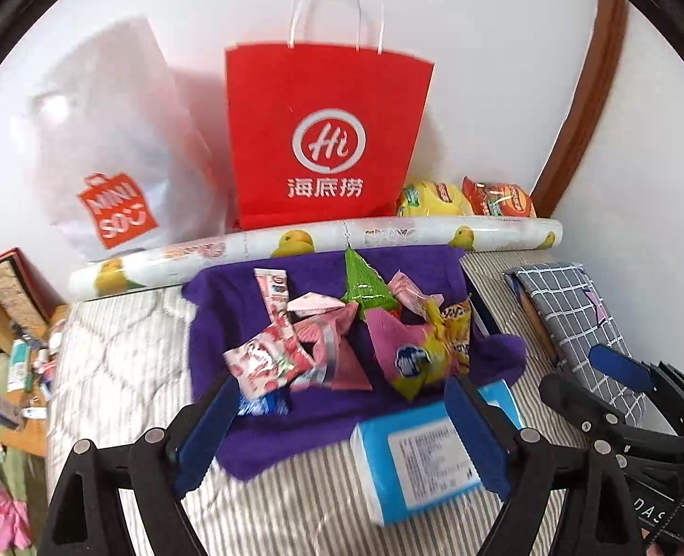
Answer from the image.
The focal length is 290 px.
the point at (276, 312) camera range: 289 millimeters
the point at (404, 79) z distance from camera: 259 millimeters
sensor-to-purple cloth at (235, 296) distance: 314 millimeters
